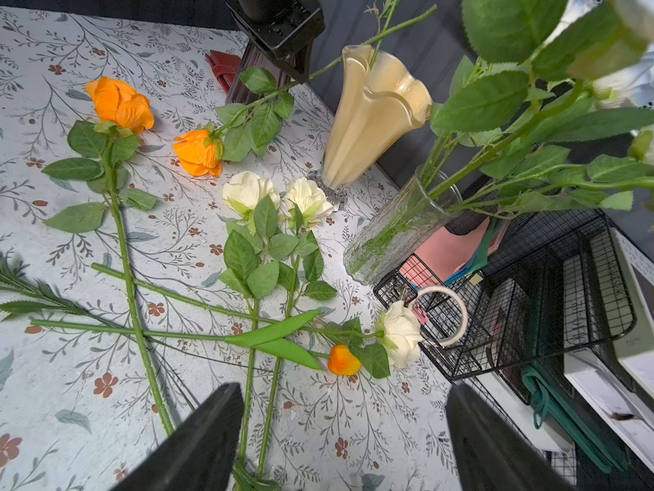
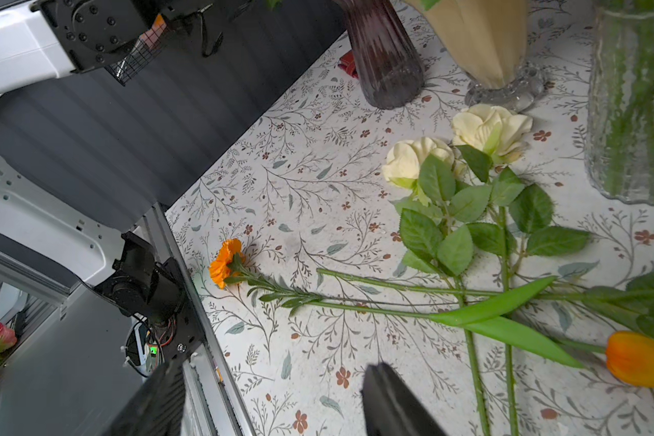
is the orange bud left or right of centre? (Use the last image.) right
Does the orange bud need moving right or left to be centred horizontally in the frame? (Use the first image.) right
